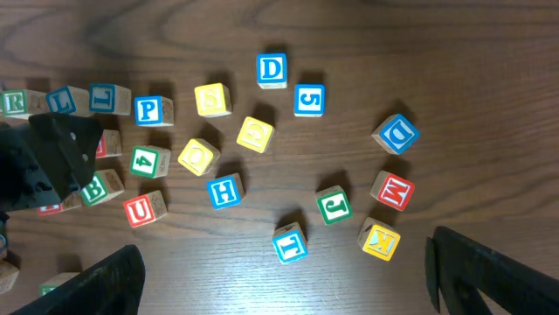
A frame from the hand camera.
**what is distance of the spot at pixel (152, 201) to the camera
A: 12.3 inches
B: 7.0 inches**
A: 12.3 inches

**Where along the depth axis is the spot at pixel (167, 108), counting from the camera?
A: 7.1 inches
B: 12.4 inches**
B: 12.4 inches

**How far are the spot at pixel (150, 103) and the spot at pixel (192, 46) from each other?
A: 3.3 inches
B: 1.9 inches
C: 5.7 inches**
A: 3.3 inches

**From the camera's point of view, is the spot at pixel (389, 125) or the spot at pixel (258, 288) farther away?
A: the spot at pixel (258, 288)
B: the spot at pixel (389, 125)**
A: the spot at pixel (258, 288)

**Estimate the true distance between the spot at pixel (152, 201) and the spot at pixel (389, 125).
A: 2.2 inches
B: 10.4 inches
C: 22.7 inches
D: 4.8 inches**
B: 10.4 inches

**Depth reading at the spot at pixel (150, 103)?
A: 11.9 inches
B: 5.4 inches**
A: 11.9 inches

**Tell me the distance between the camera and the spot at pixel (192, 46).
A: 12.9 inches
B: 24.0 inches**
A: 12.9 inches

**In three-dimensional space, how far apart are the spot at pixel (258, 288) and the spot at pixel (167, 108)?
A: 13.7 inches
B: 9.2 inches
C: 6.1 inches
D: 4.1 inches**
B: 9.2 inches

